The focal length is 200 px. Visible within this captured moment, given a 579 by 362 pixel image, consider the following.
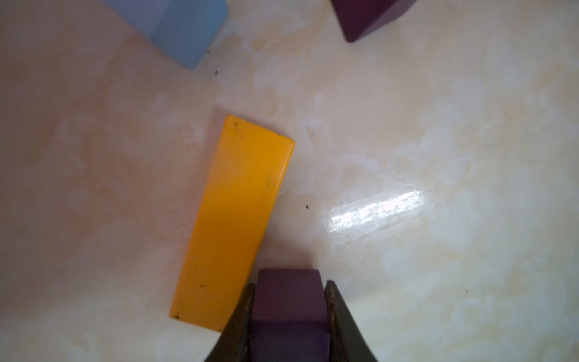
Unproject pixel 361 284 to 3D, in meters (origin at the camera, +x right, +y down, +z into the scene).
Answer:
(0.042, 0.055, 0.111)

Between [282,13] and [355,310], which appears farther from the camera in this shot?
[355,310]

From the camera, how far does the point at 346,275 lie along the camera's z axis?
110mm

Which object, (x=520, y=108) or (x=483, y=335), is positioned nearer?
(x=520, y=108)

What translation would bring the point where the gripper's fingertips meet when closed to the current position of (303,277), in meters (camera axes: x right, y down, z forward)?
(0.008, -0.006, 0.001)

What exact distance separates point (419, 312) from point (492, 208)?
0.07m

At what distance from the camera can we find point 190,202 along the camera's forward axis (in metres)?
0.10

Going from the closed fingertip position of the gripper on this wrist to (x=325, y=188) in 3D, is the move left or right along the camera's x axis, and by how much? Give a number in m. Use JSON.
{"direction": "right", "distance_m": 0.020}

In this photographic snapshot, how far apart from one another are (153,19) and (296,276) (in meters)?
0.11

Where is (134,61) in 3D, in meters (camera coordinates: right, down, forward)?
(-0.066, -0.047, 0.088)

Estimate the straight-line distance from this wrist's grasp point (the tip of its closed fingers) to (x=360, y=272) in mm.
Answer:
43

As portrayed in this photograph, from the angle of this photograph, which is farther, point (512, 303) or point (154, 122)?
point (512, 303)

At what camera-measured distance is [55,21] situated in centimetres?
8.5

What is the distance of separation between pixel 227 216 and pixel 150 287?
6.4cm

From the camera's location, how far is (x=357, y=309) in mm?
113

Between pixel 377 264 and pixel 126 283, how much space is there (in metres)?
0.13

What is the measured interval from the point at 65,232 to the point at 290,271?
0.377 feet

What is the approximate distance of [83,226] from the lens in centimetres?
10.2

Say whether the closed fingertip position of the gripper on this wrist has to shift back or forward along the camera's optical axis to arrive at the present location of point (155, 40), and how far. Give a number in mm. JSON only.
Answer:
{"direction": "back", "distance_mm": 30}

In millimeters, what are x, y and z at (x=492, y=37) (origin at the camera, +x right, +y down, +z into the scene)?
(94, -59, 92)

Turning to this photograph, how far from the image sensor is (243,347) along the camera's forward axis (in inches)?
2.72

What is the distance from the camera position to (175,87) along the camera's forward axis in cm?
9.1

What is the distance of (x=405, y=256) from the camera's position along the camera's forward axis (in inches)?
4.28

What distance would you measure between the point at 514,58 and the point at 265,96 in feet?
0.38

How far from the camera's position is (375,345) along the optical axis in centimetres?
11.8
